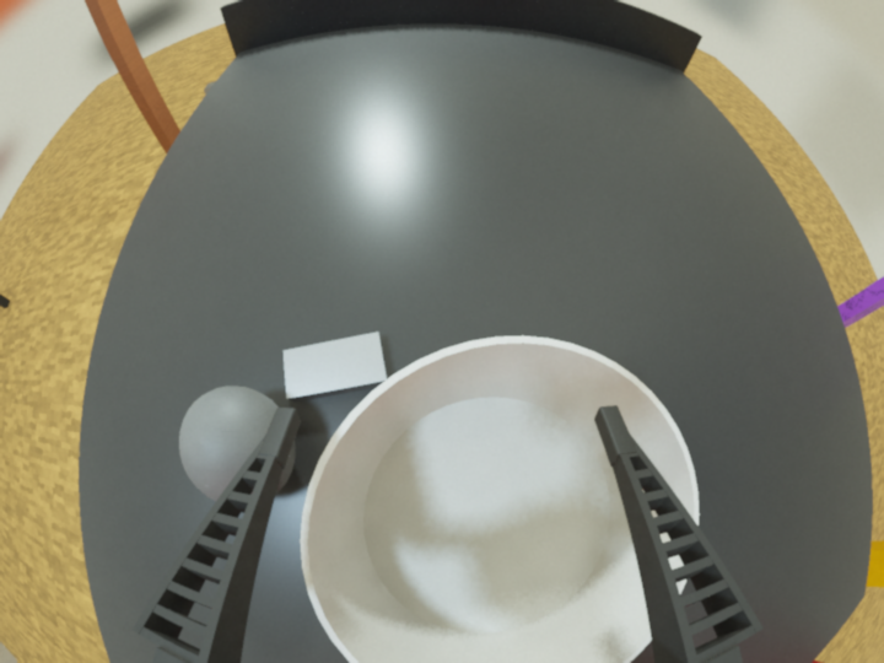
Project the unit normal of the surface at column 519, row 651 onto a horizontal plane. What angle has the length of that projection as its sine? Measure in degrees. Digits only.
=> 80
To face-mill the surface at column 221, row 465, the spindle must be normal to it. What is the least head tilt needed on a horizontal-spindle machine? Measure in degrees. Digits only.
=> 65
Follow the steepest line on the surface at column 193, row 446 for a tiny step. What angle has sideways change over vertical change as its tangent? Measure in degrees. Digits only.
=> 76
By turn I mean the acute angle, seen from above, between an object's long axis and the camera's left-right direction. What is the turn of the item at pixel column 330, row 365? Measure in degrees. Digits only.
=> 13
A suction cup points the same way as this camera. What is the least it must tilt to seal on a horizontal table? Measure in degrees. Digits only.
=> 22
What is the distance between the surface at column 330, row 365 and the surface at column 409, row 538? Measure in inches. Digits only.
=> 4.4
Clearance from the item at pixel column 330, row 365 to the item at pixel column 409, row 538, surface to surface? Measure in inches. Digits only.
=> 0.9
